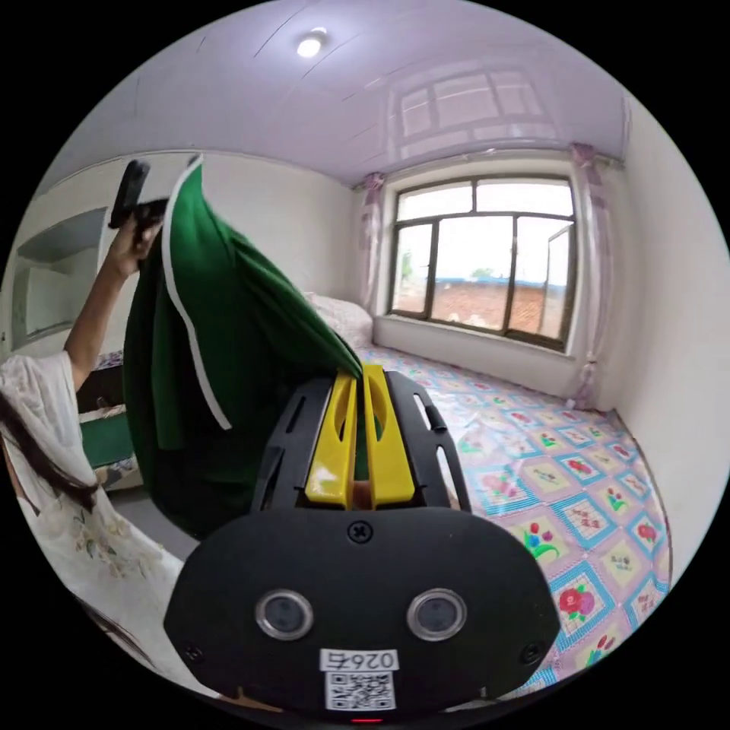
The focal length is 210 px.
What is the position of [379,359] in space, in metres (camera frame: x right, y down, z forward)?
(0.129, -0.107, 2.085)

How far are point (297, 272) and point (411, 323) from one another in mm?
1460

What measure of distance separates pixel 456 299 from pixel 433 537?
8.053 feet

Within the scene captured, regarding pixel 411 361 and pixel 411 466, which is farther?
pixel 411 361

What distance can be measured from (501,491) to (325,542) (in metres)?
0.833

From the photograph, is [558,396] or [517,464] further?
[558,396]

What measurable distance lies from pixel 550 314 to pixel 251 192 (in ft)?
11.065

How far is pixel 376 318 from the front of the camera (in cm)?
262.4

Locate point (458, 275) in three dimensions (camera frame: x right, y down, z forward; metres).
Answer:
(0.995, -1.024, 2.073)

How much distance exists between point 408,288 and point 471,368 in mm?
1253

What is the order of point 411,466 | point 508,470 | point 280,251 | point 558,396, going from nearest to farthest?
point 411,466 < point 508,470 < point 558,396 < point 280,251

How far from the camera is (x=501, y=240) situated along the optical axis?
165.4 centimetres

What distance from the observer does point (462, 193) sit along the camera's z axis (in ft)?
5.819

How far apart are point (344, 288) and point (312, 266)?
1.768 feet

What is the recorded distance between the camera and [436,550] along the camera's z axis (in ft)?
0.130

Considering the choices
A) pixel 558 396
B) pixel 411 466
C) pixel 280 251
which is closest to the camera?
pixel 411 466

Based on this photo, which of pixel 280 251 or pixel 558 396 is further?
pixel 280 251

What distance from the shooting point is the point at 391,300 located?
8.892 ft

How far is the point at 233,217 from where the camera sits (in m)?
1.709

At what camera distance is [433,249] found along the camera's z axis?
2.169 m

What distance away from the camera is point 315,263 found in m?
2.427

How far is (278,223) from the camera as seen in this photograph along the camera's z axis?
6.670 feet

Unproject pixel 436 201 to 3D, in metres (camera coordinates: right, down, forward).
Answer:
(0.841, -2.014, 2.011)
